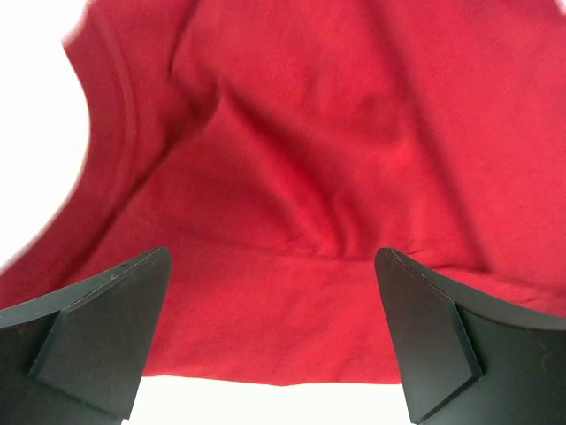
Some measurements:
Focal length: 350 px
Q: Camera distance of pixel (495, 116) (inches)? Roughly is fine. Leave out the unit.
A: 11
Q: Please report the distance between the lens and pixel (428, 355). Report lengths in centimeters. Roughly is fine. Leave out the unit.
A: 10
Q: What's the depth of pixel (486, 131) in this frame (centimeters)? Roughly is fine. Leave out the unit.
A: 28
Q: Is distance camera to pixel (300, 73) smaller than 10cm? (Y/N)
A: N
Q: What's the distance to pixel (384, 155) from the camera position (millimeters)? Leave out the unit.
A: 246
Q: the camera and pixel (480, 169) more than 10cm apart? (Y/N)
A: Y
